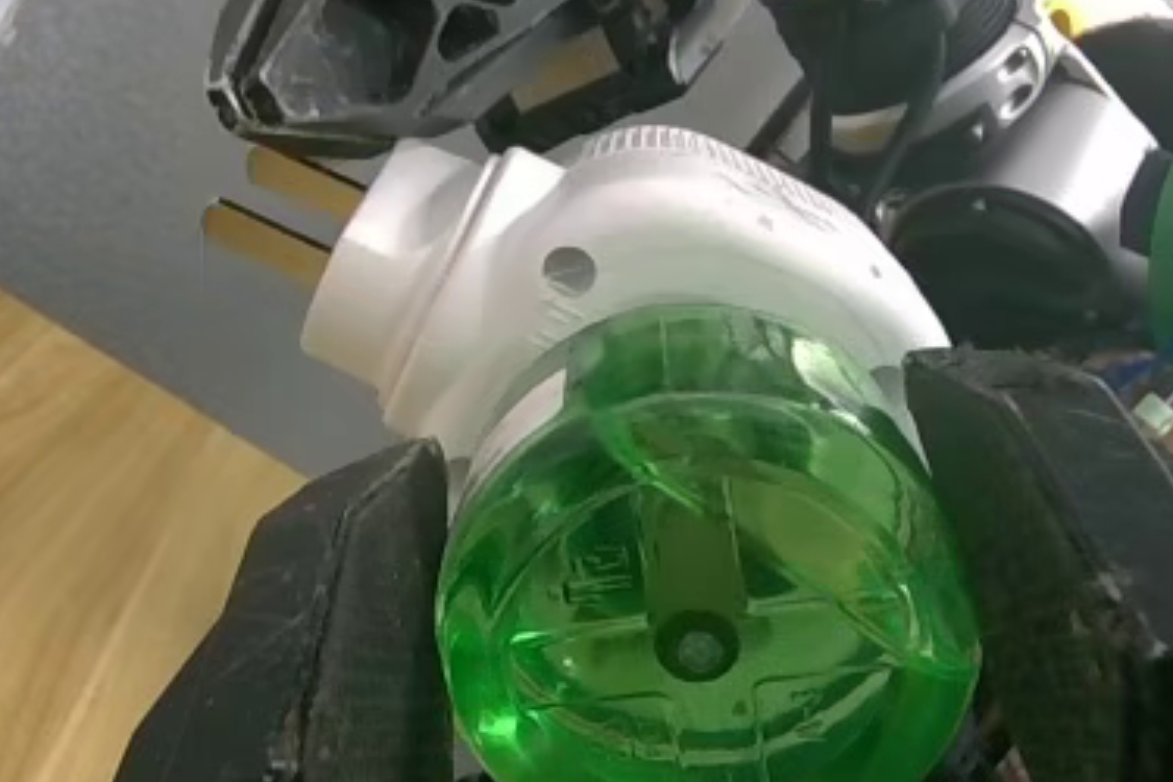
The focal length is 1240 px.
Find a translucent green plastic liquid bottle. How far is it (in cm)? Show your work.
Position in the image: (711, 636)
Endpoints: (444, 656), (943, 523)
Size in the image = sqrt((943 - 444)**2 + (656 - 523)**2) = 516 px
Real size ~ 4.0 cm
Depth = focal length * real size / size in the image = 1240 * 4.0 / 516 = 9.6 cm
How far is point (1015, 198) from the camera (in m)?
0.302
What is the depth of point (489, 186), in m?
0.133
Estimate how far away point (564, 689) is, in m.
0.101
